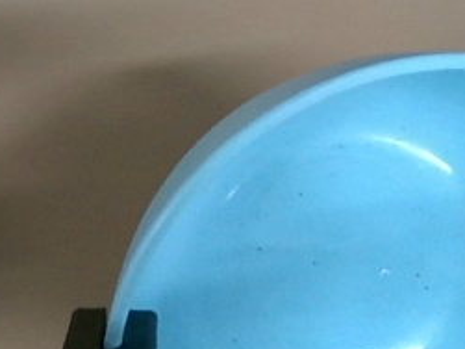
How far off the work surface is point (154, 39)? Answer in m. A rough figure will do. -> 0.00 m
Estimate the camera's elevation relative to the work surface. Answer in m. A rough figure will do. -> 0.27 m
